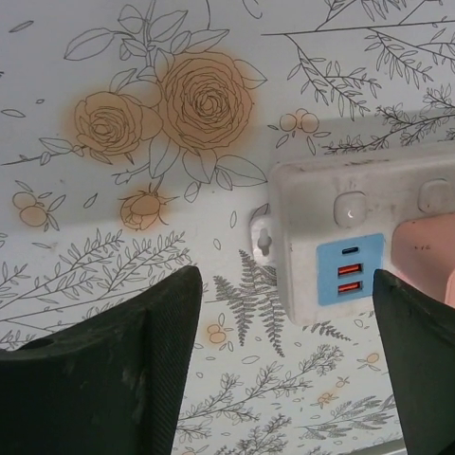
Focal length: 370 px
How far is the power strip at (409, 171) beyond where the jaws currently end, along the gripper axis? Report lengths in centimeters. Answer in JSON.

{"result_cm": 4.4}

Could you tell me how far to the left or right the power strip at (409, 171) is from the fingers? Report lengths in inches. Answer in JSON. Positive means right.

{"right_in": 2.2}

